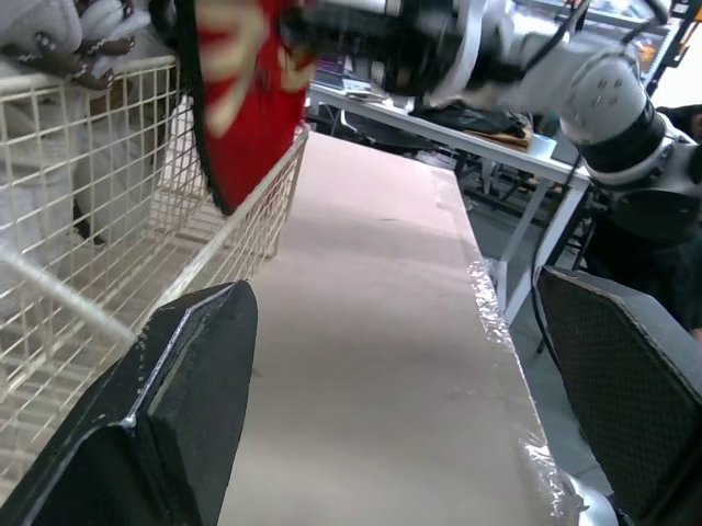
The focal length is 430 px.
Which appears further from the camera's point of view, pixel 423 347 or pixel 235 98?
pixel 423 347

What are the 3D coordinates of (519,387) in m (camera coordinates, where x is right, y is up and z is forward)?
(0.113, -0.083, 0.293)

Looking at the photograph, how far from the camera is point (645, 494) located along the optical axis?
0.066 meters

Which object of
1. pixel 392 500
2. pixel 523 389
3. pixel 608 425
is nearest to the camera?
pixel 608 425

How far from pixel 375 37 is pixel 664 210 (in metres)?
0.252

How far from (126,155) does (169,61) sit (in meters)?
0.051

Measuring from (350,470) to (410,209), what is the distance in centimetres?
37.5

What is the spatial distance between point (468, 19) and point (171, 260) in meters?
0.246

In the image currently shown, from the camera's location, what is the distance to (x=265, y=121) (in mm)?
250

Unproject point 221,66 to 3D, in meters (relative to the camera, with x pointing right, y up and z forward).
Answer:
(-0.060, 0.092, 0.202)

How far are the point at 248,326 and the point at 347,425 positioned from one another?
0.501 ft

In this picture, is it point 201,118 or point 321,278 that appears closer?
point 201,118

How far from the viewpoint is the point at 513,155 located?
1378mm

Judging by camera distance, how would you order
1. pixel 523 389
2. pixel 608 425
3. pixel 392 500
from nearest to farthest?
pixel 608 425 < pixel 392 500 < pixel 523 389

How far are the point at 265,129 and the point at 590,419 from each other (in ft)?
0.737

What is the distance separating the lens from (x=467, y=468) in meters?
0.224

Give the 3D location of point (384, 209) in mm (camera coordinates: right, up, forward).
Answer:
(38, 63, 511)

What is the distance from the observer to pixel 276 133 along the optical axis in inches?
10.49

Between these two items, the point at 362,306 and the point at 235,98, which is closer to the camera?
the point at 235,98

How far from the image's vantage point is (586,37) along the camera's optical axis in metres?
0.289

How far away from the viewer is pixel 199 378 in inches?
2.55

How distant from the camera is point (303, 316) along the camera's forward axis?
29.9cm

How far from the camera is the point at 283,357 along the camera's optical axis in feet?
0.851
